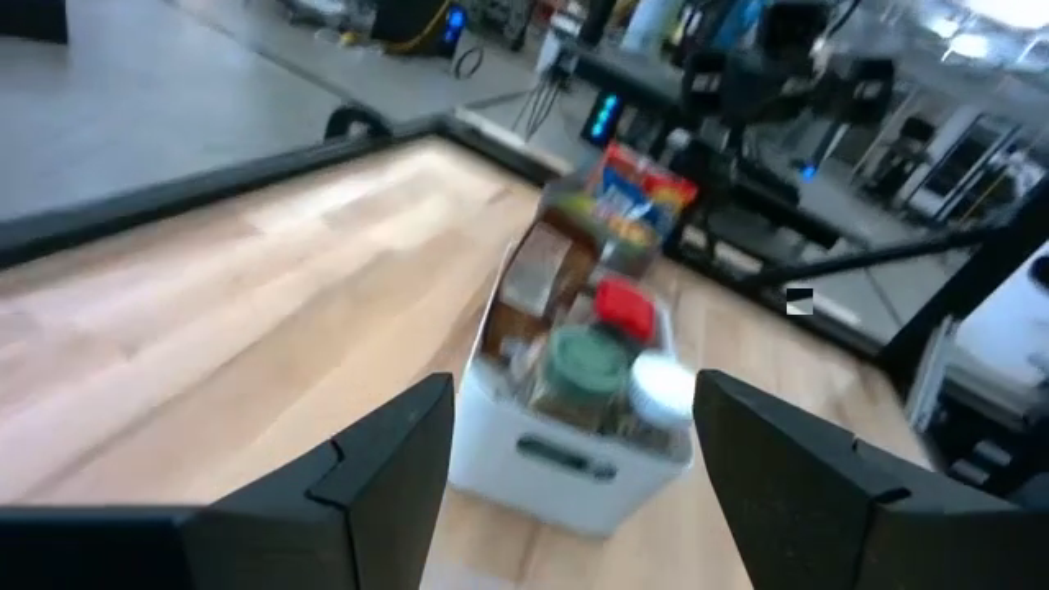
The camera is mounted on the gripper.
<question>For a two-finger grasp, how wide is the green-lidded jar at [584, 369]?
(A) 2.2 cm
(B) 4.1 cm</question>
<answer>B</answer>
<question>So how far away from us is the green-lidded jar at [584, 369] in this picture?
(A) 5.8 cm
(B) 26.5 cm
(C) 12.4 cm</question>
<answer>B</answer>
